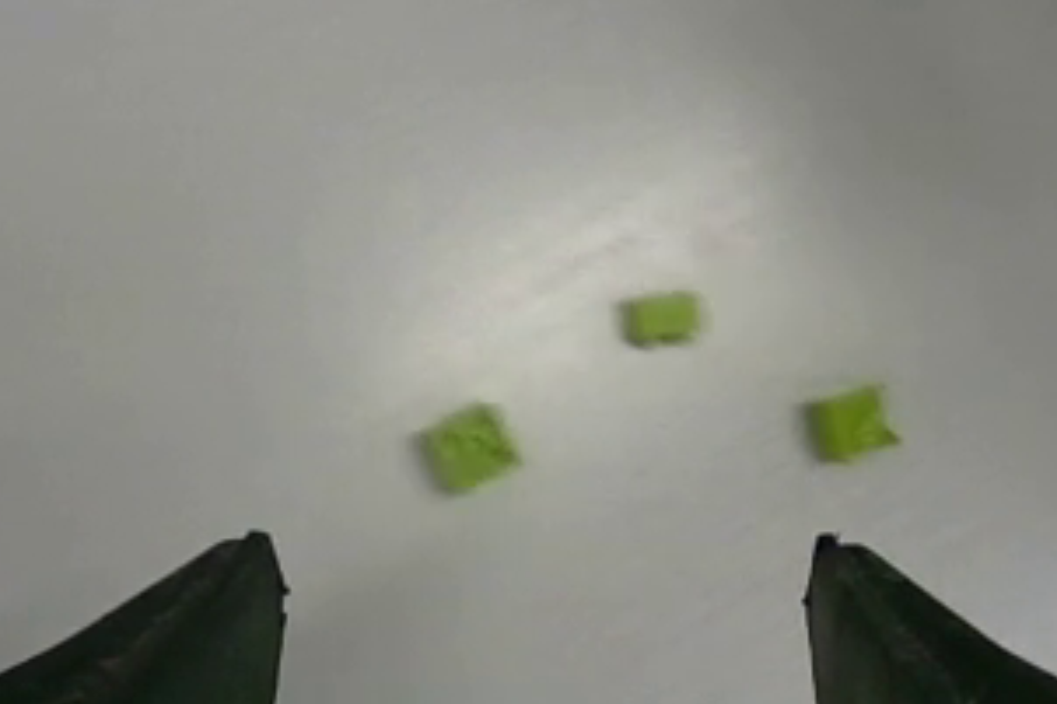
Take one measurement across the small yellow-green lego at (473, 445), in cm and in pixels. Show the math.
Physical size: about 2.0 cm
Edge pixels: (429, 468), (507, 429)
Size in the image = sqrt((507 - 429)^2 + (468 - 429)^2) = 87 px
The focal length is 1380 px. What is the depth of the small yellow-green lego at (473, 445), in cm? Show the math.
Distance = focal length * physical size / size in the image = 1380 * 2.0 / 87 = 31.7 cm
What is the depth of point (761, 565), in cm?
32.9
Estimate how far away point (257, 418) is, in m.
0.303
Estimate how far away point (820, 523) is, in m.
0.332
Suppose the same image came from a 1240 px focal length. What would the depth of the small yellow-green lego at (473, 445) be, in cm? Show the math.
Distance = focal length * physical size / size in the image = 1240 * 2.0 / 87 = 28.5 cm
